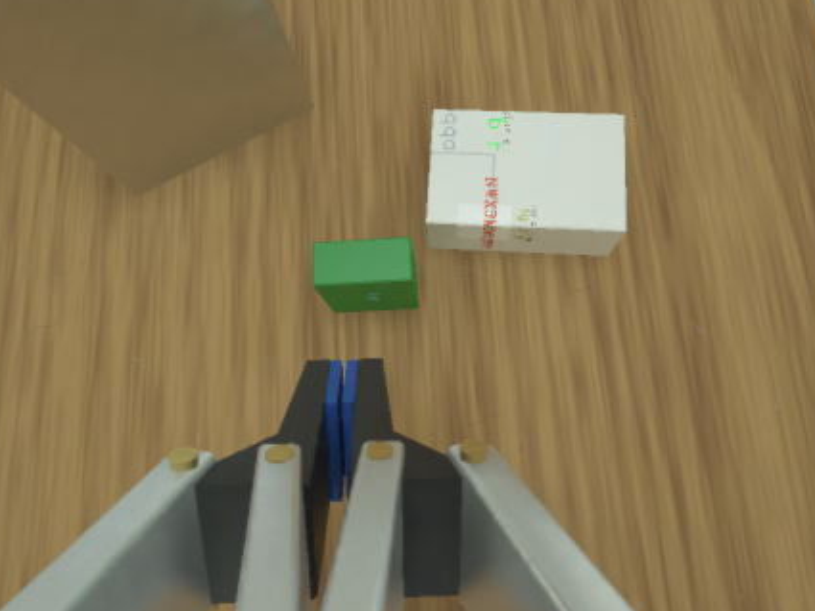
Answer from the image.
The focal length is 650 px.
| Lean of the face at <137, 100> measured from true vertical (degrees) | 0 |
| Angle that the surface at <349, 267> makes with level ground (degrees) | 0 |
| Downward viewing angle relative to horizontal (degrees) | 77 |
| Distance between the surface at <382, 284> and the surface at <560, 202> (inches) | 3.4 |
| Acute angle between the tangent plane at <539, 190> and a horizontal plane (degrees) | 0 |
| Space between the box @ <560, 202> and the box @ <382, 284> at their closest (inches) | 0.5 |
